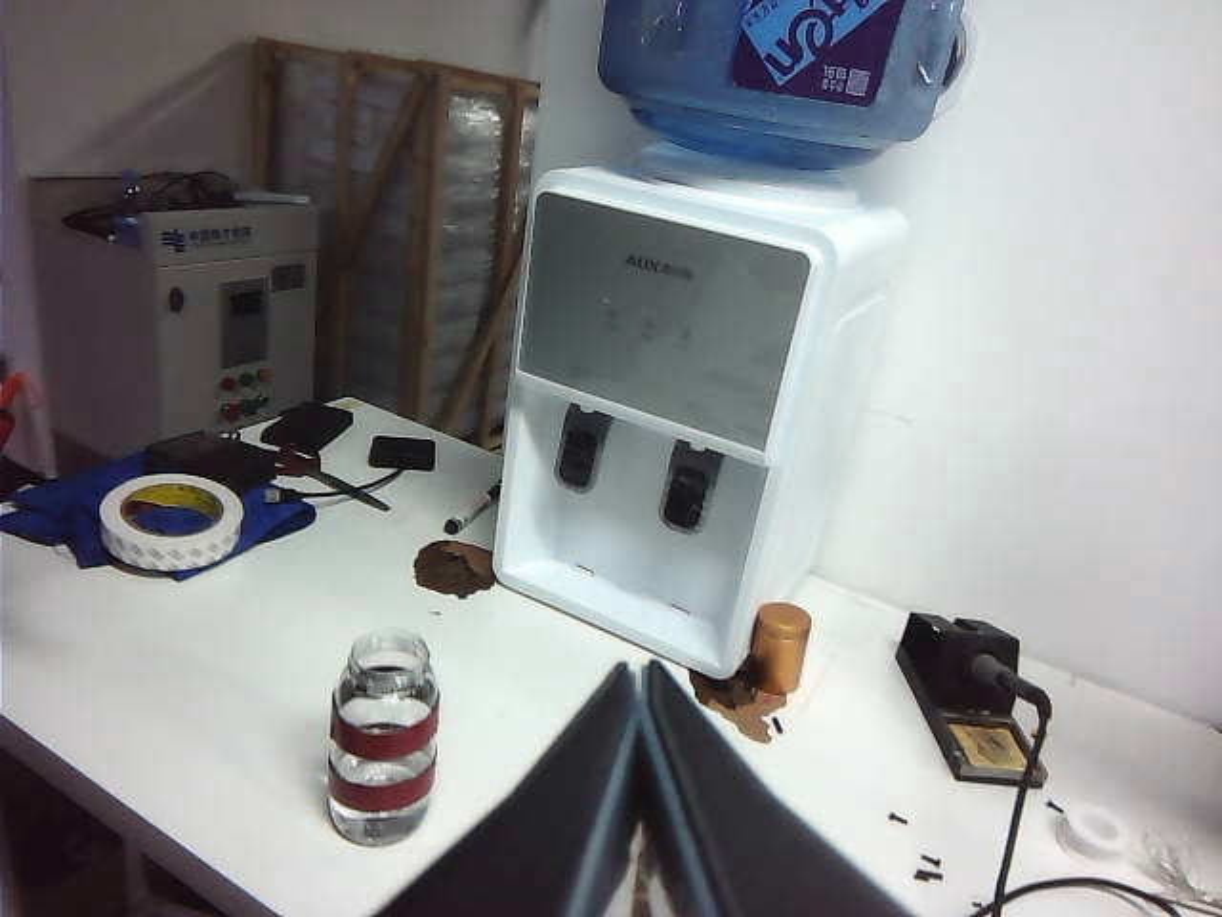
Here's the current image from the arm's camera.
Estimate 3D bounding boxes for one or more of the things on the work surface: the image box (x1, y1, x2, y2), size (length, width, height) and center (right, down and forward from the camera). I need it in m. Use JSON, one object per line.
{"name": "glass jar", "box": [328, 630, 439, 846], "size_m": [0.059, 0.046, 0.128], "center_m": [-0.137, 0.179, 0.537]}

